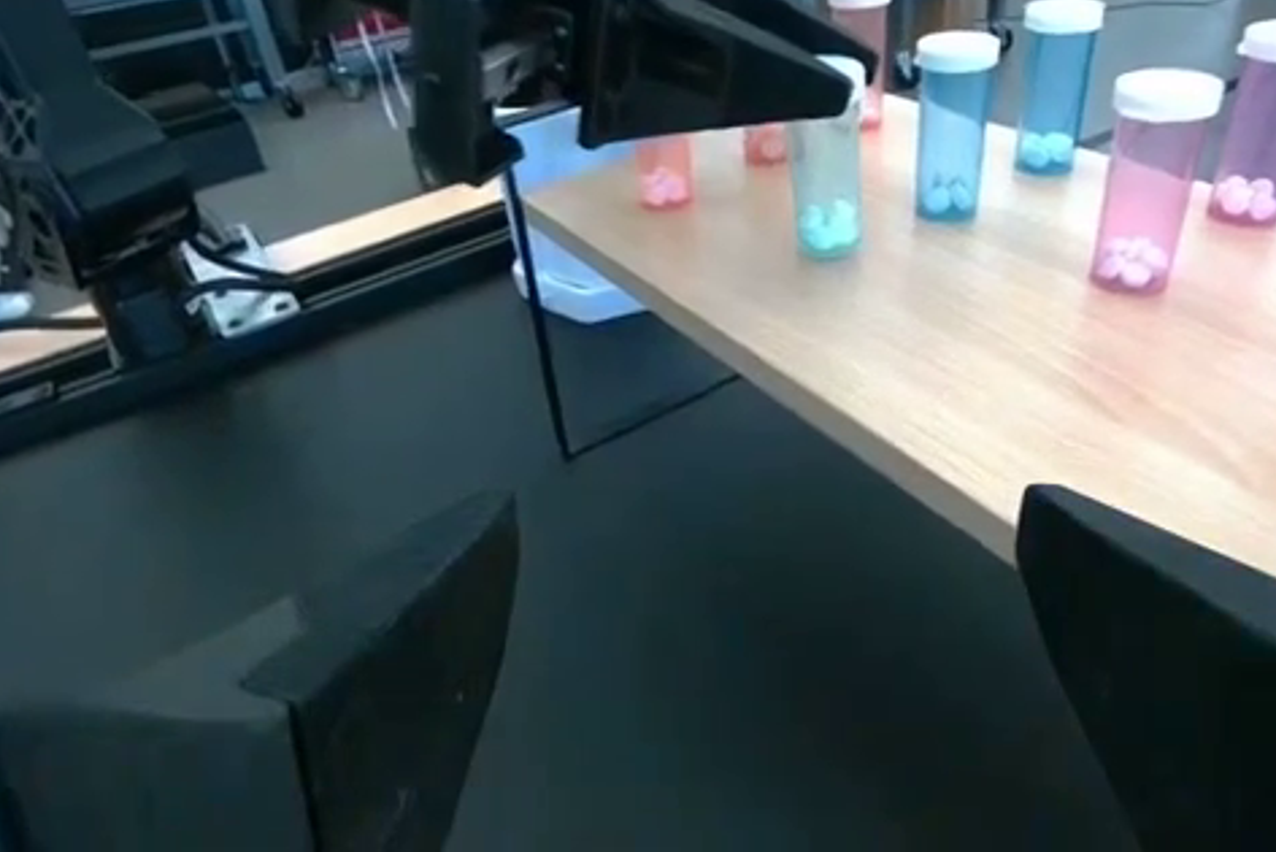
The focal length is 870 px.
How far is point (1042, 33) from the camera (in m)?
0.315
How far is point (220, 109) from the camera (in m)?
3.345
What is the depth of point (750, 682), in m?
0.334
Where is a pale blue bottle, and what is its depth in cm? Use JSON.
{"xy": [958, 52], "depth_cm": 28.9}
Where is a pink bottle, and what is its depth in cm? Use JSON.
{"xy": [1169, 98], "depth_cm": 23.6}
